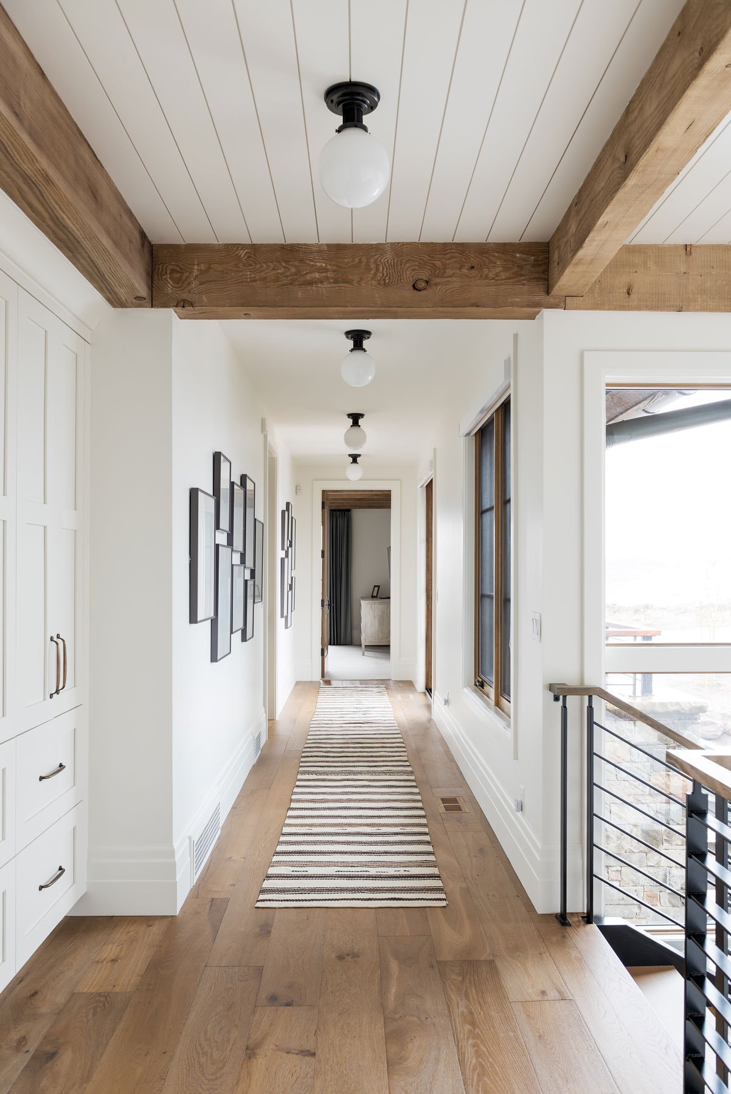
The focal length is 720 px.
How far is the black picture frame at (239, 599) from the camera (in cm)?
389.3
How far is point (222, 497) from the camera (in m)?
3.424
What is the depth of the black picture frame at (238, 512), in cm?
386.5
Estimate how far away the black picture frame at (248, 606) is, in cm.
428.1
